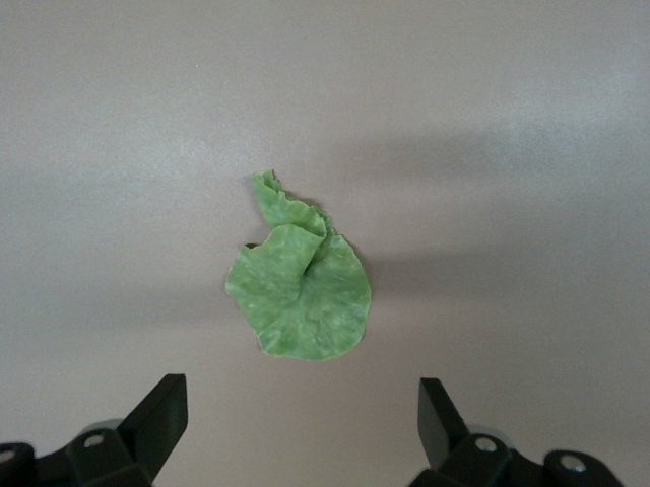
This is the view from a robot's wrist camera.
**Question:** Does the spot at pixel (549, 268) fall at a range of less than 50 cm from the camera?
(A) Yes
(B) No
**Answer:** (A) Yes

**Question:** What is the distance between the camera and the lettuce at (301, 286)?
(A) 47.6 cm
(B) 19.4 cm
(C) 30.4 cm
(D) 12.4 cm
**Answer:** (C) 30.4 cm

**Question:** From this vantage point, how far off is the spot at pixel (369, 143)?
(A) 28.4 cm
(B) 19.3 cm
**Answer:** (A) 28.4 cm

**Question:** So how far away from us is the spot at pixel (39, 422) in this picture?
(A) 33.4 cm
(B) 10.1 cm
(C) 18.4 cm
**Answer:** (A) 33.4 cm

